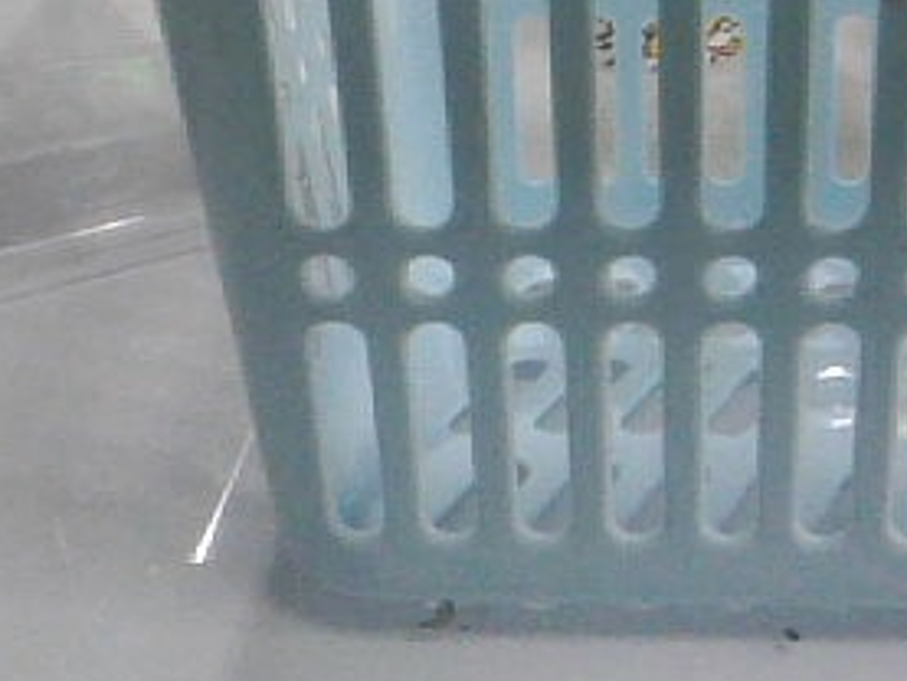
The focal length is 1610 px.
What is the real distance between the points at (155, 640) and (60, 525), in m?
0.053
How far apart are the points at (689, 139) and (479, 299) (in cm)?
5.3
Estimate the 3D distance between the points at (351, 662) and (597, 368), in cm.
8.9
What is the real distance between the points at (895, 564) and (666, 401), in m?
0.062
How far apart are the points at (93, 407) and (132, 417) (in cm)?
1.4
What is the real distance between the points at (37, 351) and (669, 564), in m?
0.220
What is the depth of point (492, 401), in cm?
31.6
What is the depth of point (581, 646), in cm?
34.5
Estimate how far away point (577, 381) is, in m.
0.314
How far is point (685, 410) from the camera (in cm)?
31.7
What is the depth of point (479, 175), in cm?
29.3
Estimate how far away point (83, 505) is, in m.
0.390
